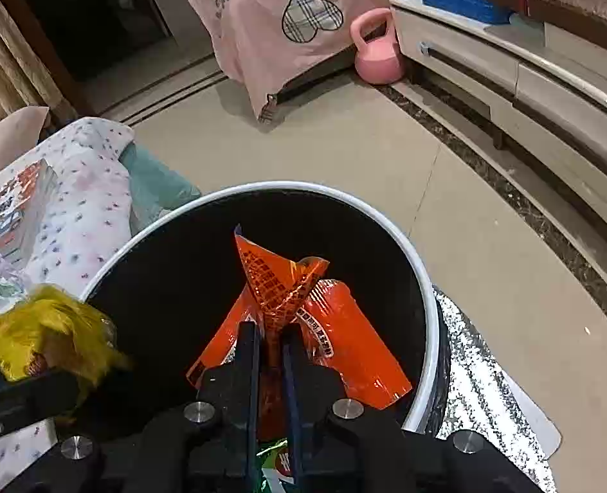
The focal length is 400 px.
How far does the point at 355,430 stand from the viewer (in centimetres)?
7.5

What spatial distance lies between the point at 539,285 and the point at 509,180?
0.977ft

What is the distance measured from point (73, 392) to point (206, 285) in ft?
0.468

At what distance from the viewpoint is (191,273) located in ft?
0.834

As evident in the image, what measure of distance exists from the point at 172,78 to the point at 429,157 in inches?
69.37

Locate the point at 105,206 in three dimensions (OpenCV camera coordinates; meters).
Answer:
(-0.197, -0.040, 0.360)

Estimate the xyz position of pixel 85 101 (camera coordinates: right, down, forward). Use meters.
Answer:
(-1.348, -0.912, 2.087)

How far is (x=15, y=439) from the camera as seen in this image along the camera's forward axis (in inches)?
7.46

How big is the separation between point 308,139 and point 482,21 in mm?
638

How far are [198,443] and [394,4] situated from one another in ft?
4.183

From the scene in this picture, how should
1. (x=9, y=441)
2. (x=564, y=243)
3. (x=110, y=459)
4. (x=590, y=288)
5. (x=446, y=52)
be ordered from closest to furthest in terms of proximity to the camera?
(x=110, y=459) < (x=9, y=441) < (x=590, y=288) < (x=564, y=243) < (x=446, y=52)

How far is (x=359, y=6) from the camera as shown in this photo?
112.5cm

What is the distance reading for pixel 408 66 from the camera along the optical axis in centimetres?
122.9

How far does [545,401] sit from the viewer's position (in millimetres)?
521

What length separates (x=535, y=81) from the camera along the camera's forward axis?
0.638 meters

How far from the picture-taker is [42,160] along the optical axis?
0.415 meters

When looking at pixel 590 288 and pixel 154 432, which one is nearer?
pixel 154 432

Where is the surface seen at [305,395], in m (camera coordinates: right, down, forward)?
(0.001, 0.035, 0.089)

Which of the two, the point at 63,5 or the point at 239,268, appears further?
the point at 63,5

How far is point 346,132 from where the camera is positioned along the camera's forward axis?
1.163 m

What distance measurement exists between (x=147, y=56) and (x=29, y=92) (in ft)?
4.305

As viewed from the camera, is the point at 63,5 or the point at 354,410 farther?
the point at 63,5

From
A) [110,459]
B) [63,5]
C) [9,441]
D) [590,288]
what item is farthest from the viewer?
[63,5]
